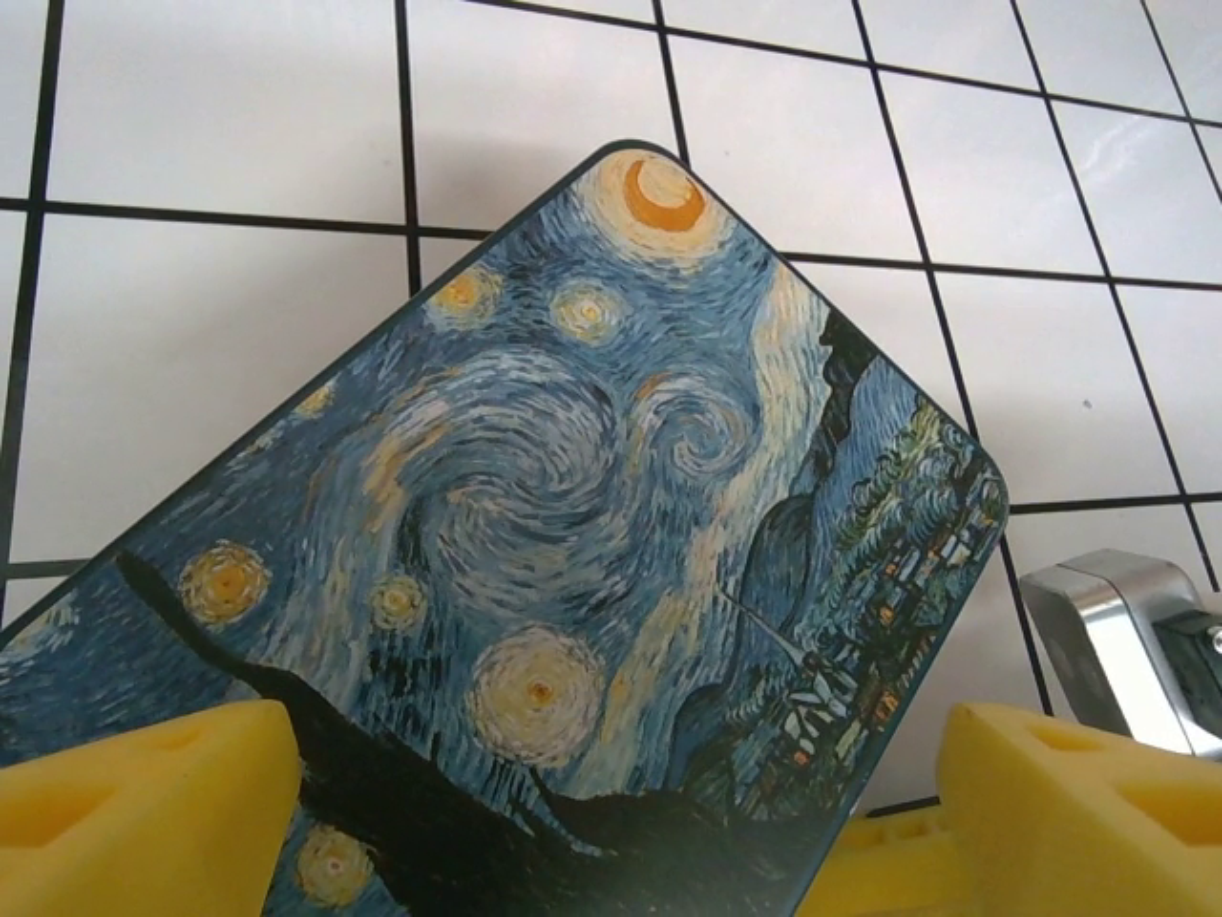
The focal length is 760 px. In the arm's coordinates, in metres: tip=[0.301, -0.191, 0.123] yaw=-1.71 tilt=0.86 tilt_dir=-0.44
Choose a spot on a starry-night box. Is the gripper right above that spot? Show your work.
Starry-night box: at (573, 516)
Going straight down, the gripper lands at: (537, 738)
Gap right in the image: about 0.005 m
Gap up in the image: about 0.039 m
Image right, in the arm's axes = (cos(yaw), sin(yaw)) = (cos(-1.71), sin(-1.71)) = (-0.139, -0.990)
Image up, in the arm's axes = (-sin(yaw), cos(yaw)) = (0.990, -0.139)
Move = gap right * image right + gap up * image up = 0.005 * (-0.139, -0.990) + 0.039 * (0.990, -0.139) = (0.038, -0.010) m
Goal = tip + move = (0.301, -0.191) + (0.038, -0.010) = (0.339, -0.201) m
Distance to move = sqrt(0.038^2 + (-0.010)^2) = 0.039 m
Lined up (within 0.02 m)? 0.039 >= 0.02, so no
